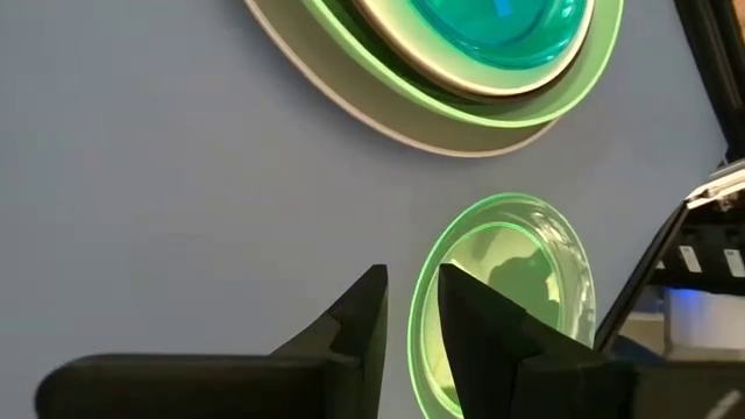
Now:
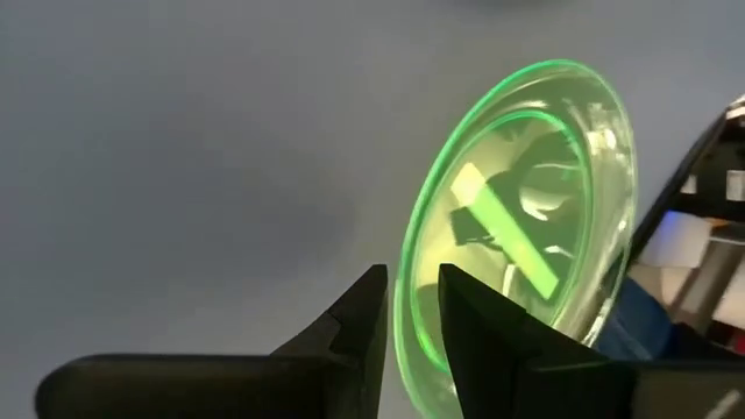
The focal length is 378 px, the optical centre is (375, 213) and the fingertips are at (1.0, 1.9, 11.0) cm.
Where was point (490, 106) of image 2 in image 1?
[463, 222]
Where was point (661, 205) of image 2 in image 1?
[633, 285]
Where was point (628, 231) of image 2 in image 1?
[590, 302]
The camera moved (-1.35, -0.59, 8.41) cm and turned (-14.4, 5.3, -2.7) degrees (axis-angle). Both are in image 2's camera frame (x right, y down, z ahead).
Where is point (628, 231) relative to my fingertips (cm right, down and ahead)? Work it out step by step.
Same point in image 1: (590, 302)
Lens distortion: small
Without the rotation = (590, 302) rotated by (14.4, -5.3, 2.7) degrees = (539, 212)
Shift in x = 539 - 628 = -89 px
Pixels from centre = 539 - 375 = 164 px
Depth = (focal length × move right - pixels from centre × move ahead) / shift = (378 × (-1.35) - 164 × 8.41) / (-89) = (-510.3 - 1379.24) / (-89) = -1889.54 / (-89) = 21.2 cm
Right of the camera = (x - centre x) × depth / focal length = (628 - 375) × 21.2 / 378 = 14.2 cm
Down from the camera = (y - centre y) × depth / focal length = (231 - 213) × 21.2 / 378 = 1.0 cm
From the fingertips = (right, down, depth) - fingertips = (14.2, 1.0, 21.2) - (1.0, 1.9, 11.0) = (13.2, -0.9, 10.2) cm
If I closed now, would that point be between the fingertips? no
